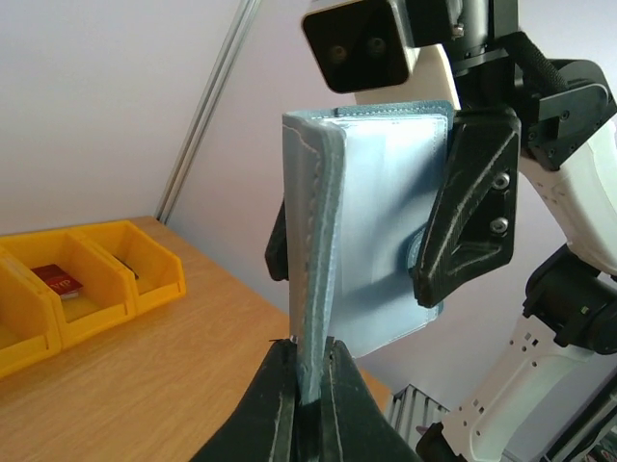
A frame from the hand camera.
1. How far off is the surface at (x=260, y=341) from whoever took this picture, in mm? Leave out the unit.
714
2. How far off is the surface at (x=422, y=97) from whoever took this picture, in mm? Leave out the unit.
184
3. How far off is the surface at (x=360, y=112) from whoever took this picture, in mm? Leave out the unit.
128
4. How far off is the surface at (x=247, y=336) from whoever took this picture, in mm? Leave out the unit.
708
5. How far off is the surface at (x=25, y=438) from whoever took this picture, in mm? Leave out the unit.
388
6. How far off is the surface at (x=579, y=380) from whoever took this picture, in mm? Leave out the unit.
701
